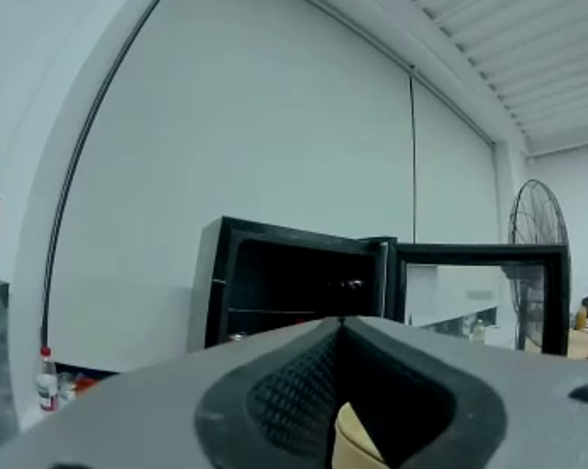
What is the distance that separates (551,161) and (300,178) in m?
4.119

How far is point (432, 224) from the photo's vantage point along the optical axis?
1.729m

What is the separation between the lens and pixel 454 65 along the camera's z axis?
167.9 centimetres

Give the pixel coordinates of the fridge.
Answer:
[292, 286]

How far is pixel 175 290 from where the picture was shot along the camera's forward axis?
0.926 metres

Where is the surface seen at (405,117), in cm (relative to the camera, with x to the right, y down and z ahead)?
(81.6, -86.0, 163.6)

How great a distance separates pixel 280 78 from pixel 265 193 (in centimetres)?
60.5

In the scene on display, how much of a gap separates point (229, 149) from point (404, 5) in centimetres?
171.3

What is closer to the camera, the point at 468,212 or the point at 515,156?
the point at 468,212

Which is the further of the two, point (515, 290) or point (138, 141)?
point (138, 141)

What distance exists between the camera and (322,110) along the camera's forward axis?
126.4 cm

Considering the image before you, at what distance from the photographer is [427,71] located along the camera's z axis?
5.653 feet

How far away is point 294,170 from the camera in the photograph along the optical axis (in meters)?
1.177

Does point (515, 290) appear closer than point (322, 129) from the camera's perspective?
Yes

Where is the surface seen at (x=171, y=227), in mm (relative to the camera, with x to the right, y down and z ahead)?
(-451, -17, 926)

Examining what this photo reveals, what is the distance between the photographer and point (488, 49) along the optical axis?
60.64 inches

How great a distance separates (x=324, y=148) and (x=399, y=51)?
1.227 metres

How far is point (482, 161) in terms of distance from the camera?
7.625 feet
